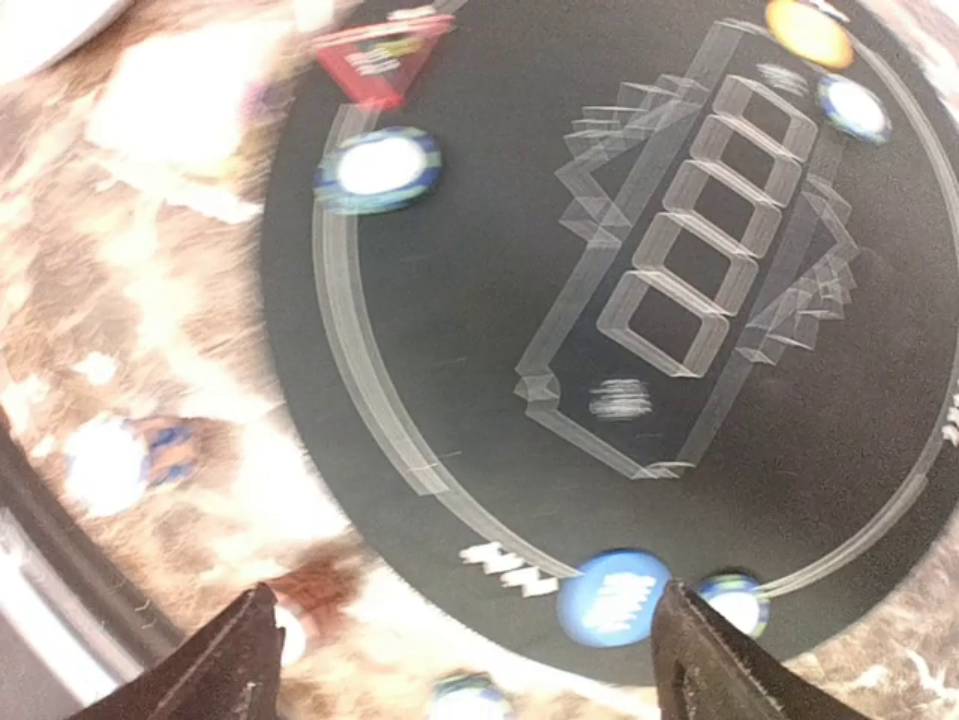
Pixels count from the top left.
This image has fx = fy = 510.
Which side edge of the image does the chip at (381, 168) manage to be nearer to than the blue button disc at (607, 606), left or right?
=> Left
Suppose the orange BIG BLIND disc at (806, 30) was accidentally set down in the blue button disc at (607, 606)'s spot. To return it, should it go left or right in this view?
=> Right
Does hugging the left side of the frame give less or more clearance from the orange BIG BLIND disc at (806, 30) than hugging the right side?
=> More
